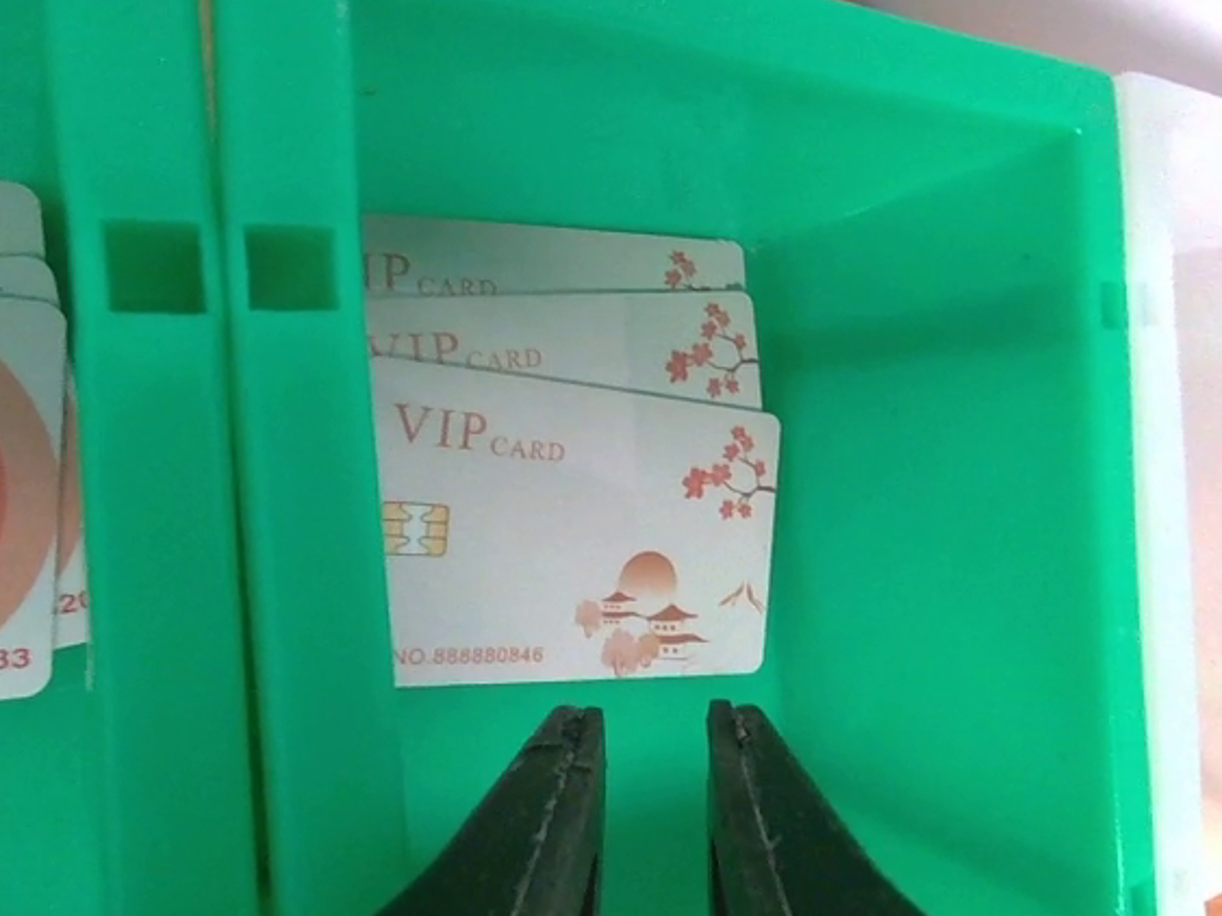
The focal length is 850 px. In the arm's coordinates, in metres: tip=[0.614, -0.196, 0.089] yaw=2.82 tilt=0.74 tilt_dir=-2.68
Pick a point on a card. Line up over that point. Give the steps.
Card: at (578, 532)
Going straight down, the gripper lands at: (465, 656)
Error right in the picture ≈ 0.021 m
Error up in the picture ≈ 0.022 m
Picture right, in the arm's axes = (cos(yaw), sin(yaw)) = (cos(2.82), sin(2.82)) = (-0.949, 0.316)
Picture up, in the arm's axes = (-sin(yaw), cos(yaw)) = (-0.316, -0.949)
Move = error right × picture right + error up × picture up = 0.021 × (-0.949, 0.316) + 0.022 × (-0.316, -0.949) = (-0.027, -0.014) m
Goal = tip + move = (0.614, -0.196) + (-0.027, -0.014) = (0.587, -0.210) m
Distance to move = √((-0.027)² + (-0.014)²) = 0.030 m
Already lined up (within 0.02 m)? 0.030 ≥ 0.02, so no
